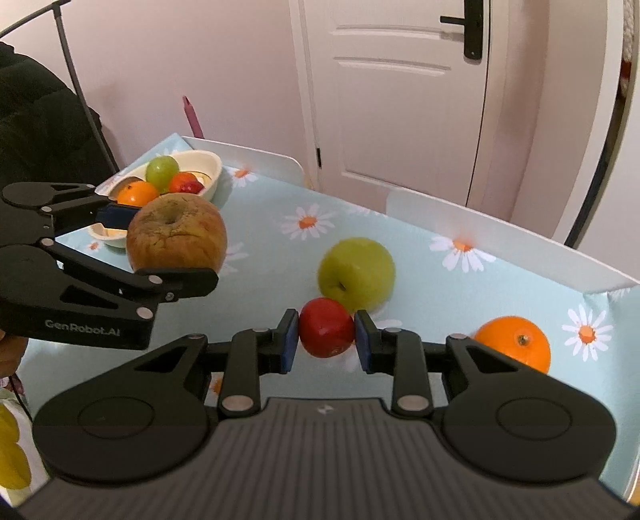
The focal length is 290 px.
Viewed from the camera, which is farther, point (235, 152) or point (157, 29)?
point (157, 29)

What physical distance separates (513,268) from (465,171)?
3.214 feet

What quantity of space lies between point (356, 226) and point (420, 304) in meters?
0.10

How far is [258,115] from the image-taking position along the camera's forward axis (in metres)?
1.15

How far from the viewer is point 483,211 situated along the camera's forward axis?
1123mm

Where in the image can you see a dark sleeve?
(36, 132)

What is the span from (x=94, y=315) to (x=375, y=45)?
3.952ft

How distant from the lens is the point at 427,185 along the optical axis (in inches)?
47.94

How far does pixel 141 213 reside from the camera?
165 mm

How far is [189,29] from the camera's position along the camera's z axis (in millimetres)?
718

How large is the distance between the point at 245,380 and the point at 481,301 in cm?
20.6

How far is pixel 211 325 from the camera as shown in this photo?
0.22m

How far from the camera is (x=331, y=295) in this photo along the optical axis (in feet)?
0.67

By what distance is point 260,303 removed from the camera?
0.23 m

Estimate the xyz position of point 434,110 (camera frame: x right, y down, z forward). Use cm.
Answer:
(41.6, -51.0, 98.8)

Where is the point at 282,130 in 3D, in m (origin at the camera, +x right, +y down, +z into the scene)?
(-0.191, -0.532, 1.297)

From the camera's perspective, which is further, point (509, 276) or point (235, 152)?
point (235, 152)
